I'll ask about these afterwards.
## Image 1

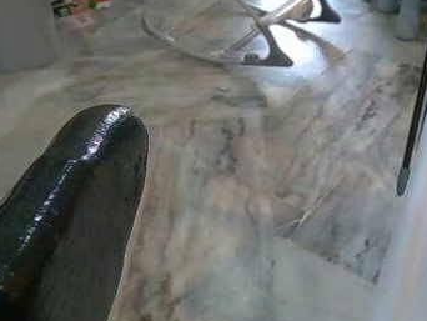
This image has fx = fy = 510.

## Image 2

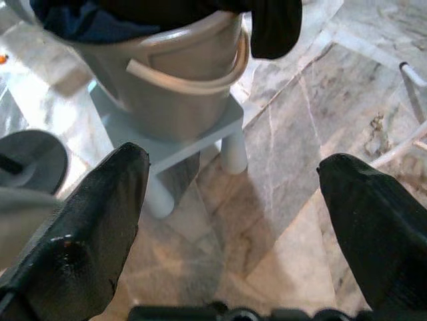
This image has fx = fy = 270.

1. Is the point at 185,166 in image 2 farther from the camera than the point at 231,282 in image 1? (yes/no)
no
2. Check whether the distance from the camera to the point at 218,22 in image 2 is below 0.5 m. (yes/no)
yes
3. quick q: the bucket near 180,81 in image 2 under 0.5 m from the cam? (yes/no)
yes
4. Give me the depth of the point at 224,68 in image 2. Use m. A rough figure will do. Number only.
0.37
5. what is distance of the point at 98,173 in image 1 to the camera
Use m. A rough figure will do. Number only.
0.08
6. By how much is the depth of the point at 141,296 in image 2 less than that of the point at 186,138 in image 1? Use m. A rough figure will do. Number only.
0.67
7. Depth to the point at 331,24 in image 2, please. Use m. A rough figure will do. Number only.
1.01
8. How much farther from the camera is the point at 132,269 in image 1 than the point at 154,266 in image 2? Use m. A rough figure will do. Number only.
0.35
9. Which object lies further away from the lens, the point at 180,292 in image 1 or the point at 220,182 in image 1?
point at 220,182 in image 1
